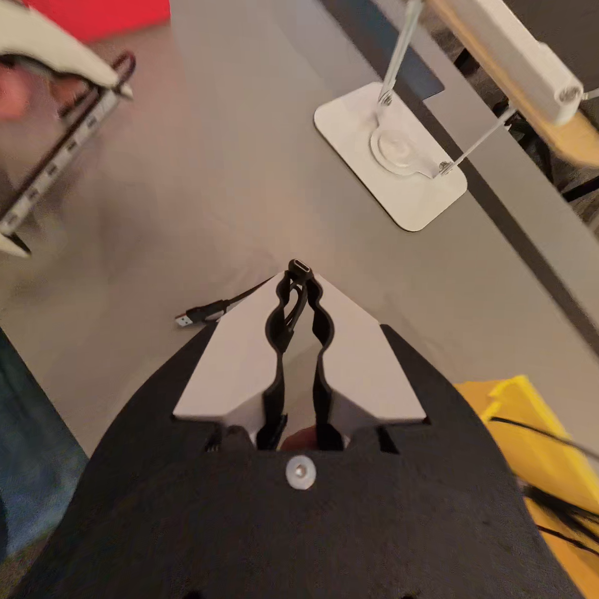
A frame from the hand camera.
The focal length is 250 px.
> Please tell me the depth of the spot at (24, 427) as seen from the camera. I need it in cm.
~23.4 centimeters
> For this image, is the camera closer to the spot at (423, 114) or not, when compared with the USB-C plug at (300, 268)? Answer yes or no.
no
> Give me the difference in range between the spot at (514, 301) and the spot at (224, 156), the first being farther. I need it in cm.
~6.1 centimeters
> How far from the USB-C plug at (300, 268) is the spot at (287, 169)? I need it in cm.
~24.6 centimeters
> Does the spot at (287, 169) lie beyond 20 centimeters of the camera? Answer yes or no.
yes
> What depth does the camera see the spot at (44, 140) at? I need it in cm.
~26.0 centimeters
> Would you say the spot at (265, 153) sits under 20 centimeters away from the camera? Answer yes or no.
no
